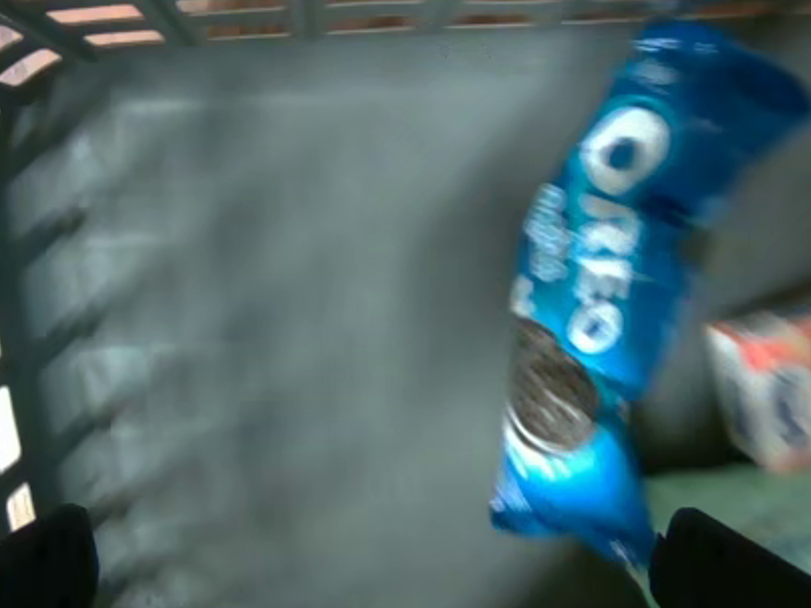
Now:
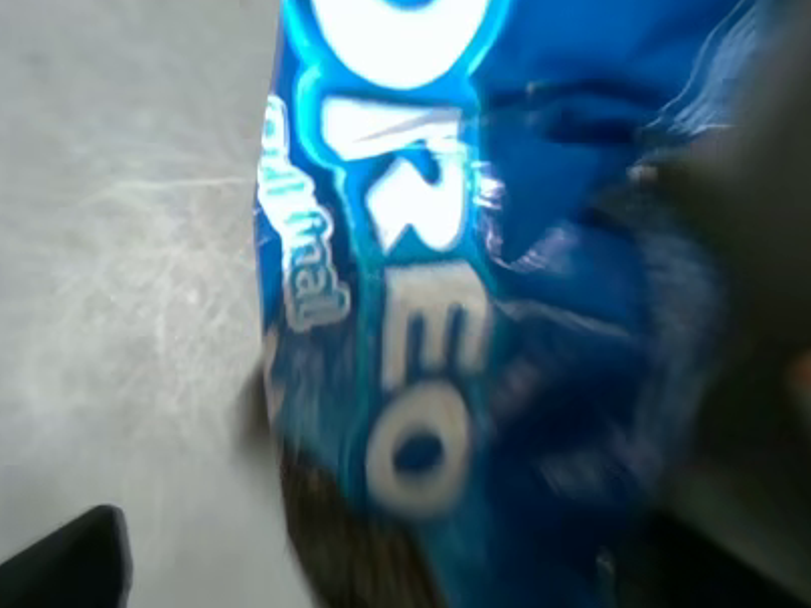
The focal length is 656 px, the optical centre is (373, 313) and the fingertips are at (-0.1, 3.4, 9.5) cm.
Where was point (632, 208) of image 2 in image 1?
[681, 250]
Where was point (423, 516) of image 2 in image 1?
[593, 353]
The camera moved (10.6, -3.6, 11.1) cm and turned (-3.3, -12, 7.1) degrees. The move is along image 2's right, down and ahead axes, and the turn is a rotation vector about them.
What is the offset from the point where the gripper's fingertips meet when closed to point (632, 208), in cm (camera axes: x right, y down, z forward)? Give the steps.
In image 1: (681, 250)
Lens distortion: small
With the camera's turn undone = (681, 250) rotated by (3.3, 12, -7.1) degrees = (859, 148)
Disparity in x = 859 - 632 = 227 px
Pixels from centre = 859 - 373 = 486 px
Depth = (focal length · move right - pixels from centre · move ahead) / disparity = (656 · 10.6 - 486 · 11.1) / 227 = (6953.6 - 5394.6) / 227 = 1559 / 227 = 6.9 cm
Right of the camera = (x - centre x) · depth / focal length = (632 - 373) · 6.9 / 656 = 2.7 cm
Down from the camera = (y - centre y) · depth / focal length = (208 - 313) · 6.9 / 656 = -1.1 cm
Offset = (right, down, depth) - fingertips = (2.7, -1.1, 6.9) - (-0.1, 3.4, 9.5) = (2.8, -4.5, -2.6) cm
Is that point where the fingertips would close? no
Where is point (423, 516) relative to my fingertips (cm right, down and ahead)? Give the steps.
In image 1: (593, 353)
Lens distortion: small
With the camera's turn undone = (593, 353) rotated by (3.3, 12, -7.1) degrees = (761, 278)
Disparity in x = 761 - 423 = 338 px
Pixels from centre = 761 - 373 = 388 px
Depth = (focal length · move right - pixels from centre · move ahead) / disparity = (656 · 10.6 - 388 · 11.1) / 338 = (6953.6 - 4306.8) / 338 = 2646.8 / 338 = 7.8 cm
Right of the camera = (x - centre x) · depth / focal length = (423 - 373) · 7.8 / 656 = 0.6 cm
Down from the camera = (y - centre y) · depth / focal length = (516 - 313) · 7.8 / 656 = 2.4 cm
Offset = (right, down, depth) - fingertips = (0.6, 2.4, 7.8) - (-0.1, 3.4, 9.5) = (0.7, -1.0, -1.7) cm
Is that point where the fingertips would close? maybe
